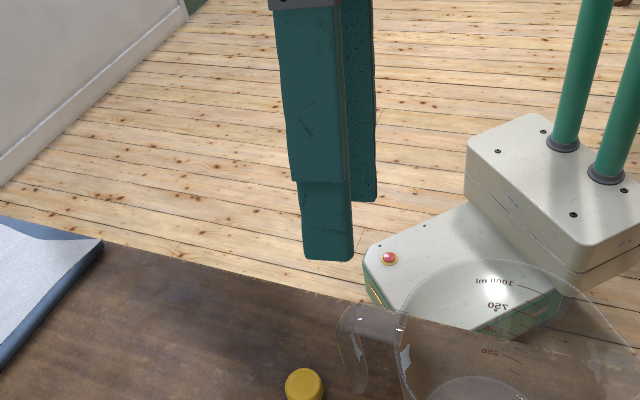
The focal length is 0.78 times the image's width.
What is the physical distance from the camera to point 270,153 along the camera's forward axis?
6.927 ft

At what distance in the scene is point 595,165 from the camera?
1173mm

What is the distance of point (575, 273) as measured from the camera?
3.707ft

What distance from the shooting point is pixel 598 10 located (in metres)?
1.010

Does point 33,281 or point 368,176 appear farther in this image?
point 33,281

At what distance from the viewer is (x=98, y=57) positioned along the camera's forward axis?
102.88 inches

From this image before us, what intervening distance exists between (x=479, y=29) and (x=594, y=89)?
718 millimetres

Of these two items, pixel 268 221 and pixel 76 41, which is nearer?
pixel 268 221

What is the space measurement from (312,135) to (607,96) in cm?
221.2

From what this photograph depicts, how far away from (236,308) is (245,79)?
222.2 centimetres

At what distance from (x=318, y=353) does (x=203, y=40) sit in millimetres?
2825

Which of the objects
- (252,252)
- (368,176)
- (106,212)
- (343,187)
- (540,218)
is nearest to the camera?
(343,187)

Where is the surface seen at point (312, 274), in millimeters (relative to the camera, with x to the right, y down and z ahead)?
(-25, 244, 1632)

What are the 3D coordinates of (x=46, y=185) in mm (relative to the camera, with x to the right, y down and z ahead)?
(-1199, -64, 2188)

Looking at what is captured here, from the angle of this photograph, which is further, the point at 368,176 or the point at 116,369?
the point at 116,369

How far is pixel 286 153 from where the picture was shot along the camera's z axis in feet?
6.875

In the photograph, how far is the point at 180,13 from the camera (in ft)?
10.247

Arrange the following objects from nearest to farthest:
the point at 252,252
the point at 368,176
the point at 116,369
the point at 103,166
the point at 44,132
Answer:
1. the point at 368,176
2. the point at 116,369
3. the point at 252,252
4. the point at 103,166
5. the point at 44,132

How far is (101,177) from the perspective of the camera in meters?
2.170

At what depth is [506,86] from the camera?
2.196 meters

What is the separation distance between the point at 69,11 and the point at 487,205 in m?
2.175

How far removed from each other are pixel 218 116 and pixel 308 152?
223.1 cm

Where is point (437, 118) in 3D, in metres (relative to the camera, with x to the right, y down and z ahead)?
(0.497, -0.344, 2.110)
